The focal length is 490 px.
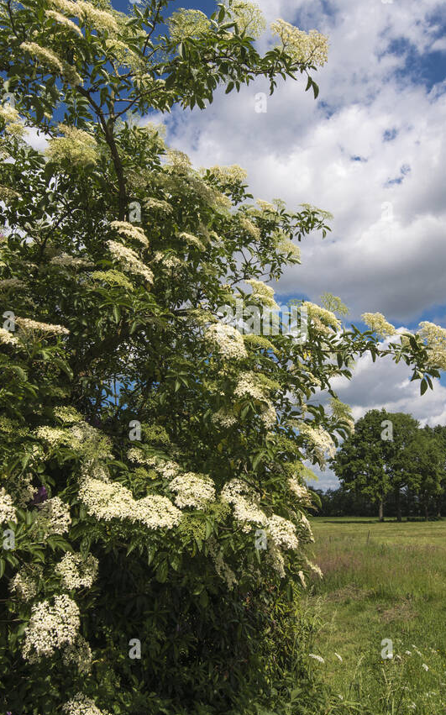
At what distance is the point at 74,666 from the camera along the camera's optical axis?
3.46 m

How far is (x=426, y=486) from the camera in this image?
224 feet

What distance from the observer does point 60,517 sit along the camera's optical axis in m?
3.02

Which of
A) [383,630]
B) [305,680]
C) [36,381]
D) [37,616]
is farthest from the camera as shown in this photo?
[383,630]

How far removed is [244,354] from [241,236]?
292cm

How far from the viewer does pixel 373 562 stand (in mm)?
14445

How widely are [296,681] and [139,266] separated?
15.3 feet

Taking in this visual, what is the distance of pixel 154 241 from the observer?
15.1ft

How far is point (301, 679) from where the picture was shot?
214 inches

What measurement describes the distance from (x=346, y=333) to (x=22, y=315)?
105 inches

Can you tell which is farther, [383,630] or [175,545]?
[383,630]

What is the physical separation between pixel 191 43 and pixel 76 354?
266 centimetres

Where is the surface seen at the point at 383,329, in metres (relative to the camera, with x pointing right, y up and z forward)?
(1.42, 0.24, 4.23)

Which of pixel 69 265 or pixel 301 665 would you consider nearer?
pixel 69 265

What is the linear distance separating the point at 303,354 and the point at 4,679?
3.22 meters

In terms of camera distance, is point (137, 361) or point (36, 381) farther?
point (137, 361)

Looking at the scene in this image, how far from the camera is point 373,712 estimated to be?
474 centimetres

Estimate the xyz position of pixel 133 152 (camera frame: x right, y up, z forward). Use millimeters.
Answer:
(-845, 1977, 4862)

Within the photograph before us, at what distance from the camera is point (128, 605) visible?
3.81 metres

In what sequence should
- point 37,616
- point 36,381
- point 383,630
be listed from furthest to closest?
point 383,630 > point 36,381 > point 37,616

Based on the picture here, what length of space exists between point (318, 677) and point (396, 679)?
3.39 ft

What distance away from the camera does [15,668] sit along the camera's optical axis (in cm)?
349

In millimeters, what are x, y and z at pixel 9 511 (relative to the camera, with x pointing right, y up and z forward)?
(-1135, -826, 2740)
